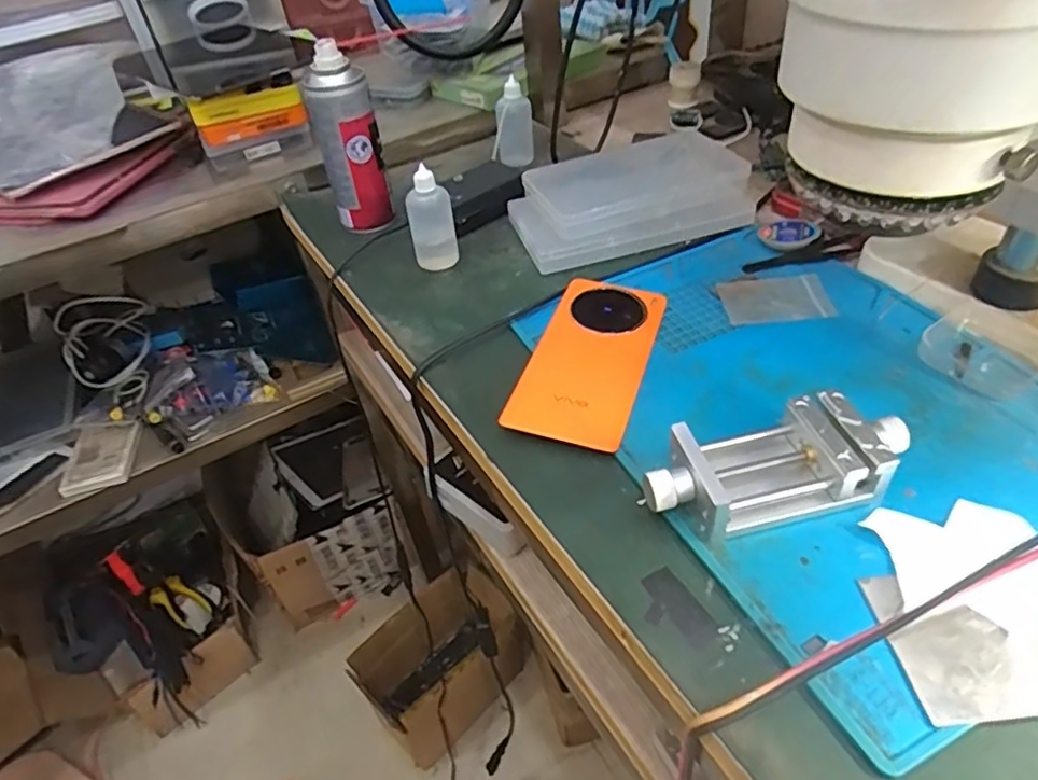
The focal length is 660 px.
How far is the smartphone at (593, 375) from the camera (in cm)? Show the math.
Opposite edges: (611, 283), (558, 442)
Physical size parallel to the image plane ≈ 11.2 cm
Size in pixels = sqrt((611 - 558)^2 + (442 - 283)^2) = 168 px
Distance = focal length * physical size / size in pixels = 660 * 11.2 / 168 = 44.0 cm
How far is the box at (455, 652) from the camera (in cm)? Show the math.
Opposite edges: (381, 721), (510, 603)
Physical size parallel to the image plane ≈ 26.4 cm
Size in pixels = sqrt((510 - 381)^2 + (721 - 603)^2) = 175 px
Distance = focal length * physical size / size in pixels = 660 * 26.4 / 175 = 99.6 cm
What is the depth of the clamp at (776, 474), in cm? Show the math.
Opposite edges: (643, 493), (910, 434)
Physical size parallel to the image plane ≈ 14.5 cm
Size in pixels = sqrt((910 - 643)^2 + (493 - 434)^2) = 273 px
Distance = focal length * physical size / size in pixels = 660 * 14.5 / 273 = 35.1 cm
